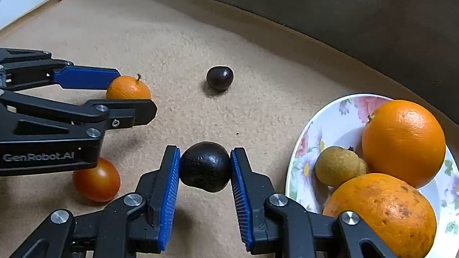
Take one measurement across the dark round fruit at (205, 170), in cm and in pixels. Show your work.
Real size: about 2.5 cm
Opposite edges: (205, 141), (205, 191)
Apparent size = 191 - 141 = 50 px
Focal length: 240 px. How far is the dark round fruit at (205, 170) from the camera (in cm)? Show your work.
Depth = focal length * real size / apparent size = 240 * 2.5 / 50 = 12.0 cm
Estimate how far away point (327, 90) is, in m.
0.212
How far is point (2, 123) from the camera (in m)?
0.078
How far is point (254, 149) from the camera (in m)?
0.177
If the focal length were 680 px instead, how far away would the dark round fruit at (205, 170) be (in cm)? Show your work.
Depth = focal length * real size / apparent size = 680 * 2.5 / 50 = 34.0 cm
